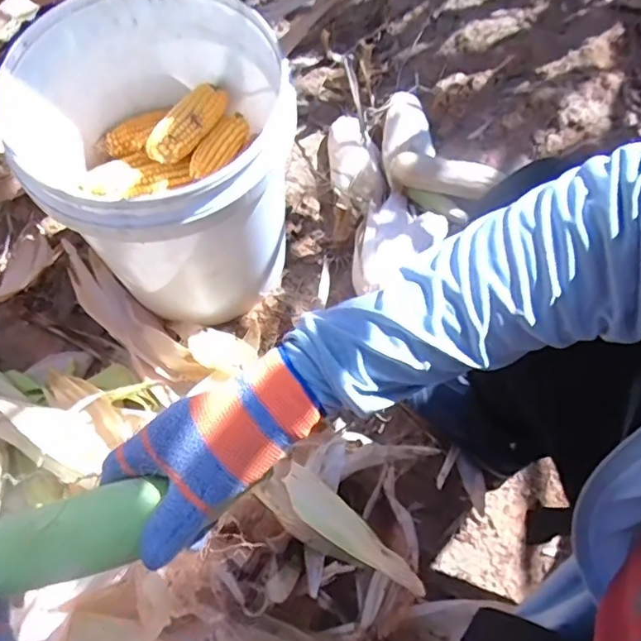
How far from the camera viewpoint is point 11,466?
66.2cm

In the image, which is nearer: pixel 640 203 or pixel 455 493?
pixel 640 203

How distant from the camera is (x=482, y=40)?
1.03 metres

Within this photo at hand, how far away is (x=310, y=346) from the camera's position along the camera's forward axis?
0.30m

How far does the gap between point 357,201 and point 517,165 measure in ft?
0.92

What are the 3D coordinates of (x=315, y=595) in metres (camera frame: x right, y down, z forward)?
(-0.006, 0.300, 0.603)

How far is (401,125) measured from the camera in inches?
36.35

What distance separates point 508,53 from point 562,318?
90.4cm

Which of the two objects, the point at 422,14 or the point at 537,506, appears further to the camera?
the point at 422,14

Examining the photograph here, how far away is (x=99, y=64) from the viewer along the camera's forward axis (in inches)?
25.01

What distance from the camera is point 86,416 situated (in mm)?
652

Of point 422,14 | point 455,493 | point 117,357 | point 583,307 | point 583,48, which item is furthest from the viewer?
point 422,14

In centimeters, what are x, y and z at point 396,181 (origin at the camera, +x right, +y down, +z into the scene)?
(11.8, -21.7, 85.6)

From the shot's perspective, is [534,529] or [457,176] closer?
[534,529]

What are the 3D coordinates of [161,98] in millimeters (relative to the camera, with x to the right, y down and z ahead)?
(-206, -289, 706)

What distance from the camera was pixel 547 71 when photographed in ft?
3.12

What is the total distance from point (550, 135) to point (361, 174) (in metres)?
0.32

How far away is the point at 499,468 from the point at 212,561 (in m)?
0.37

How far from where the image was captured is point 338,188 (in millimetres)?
867

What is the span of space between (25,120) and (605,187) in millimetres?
567

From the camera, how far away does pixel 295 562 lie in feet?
2.01

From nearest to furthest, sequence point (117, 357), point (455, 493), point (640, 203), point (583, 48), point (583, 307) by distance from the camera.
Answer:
point (640, 203), point (583, 307), point (455, 493), point (117, 357), point (583, 48)

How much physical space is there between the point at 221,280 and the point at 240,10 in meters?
0.30
